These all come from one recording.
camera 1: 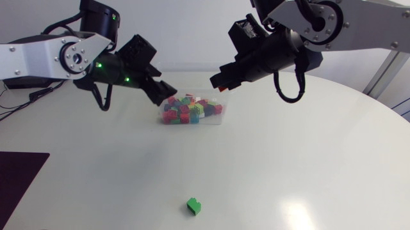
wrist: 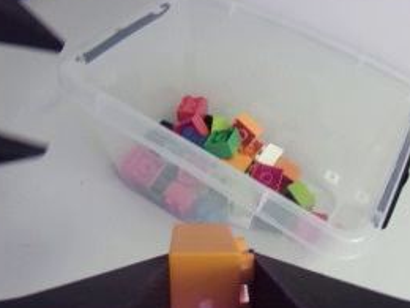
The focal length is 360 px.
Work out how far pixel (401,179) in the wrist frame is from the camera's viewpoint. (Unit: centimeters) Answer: 23.3 cm.
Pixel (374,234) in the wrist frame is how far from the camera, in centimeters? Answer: 19.8 cm.
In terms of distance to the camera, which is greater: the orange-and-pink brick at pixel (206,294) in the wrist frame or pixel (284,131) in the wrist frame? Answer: Pixel (284,131) in the wrist frame.
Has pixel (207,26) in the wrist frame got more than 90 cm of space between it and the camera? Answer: No.
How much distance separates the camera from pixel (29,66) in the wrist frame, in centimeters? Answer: 57.5 cm.
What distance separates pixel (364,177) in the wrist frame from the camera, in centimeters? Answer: 33.9 cm.
